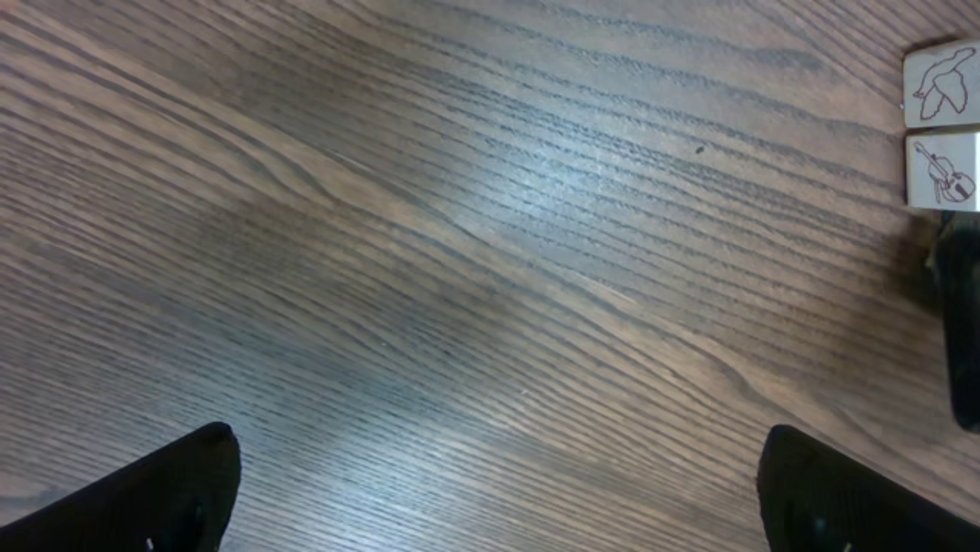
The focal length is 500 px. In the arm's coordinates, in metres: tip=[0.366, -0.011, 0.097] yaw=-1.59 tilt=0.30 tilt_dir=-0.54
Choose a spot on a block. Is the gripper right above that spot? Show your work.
Block: at (940, 74)
Going straight down, the gripper lands at: (449, 310)
Gap right in the image ≈ 0.185 m
Gap up in the image ≈ 0.092 m
Image right, in the arm's axes = (cos(yaw), sin(yaw)) = (cos(-1.59), sin(-1.59)) = (-0.019, -1.000)
Image up, in the arm's axes = (-sin(yaw), cos(yaw)) = (1.000, -0.019)
Move = gap right * image right + gap up * image up = 0.185 * (-0.019, -1.000) + 0.092 * (1.000, -0.019) = (0.088, -0.187) m
New position = tip + move = (0.366, -0.011) + (0.088, -0.187) = (0.454, -0.198) m
Length of the move = sqrt(0.088^2 + (-0.187)^2) = 0.207 m
Lined up (within 0.02 m)? 0.207 >= 0.02, so no
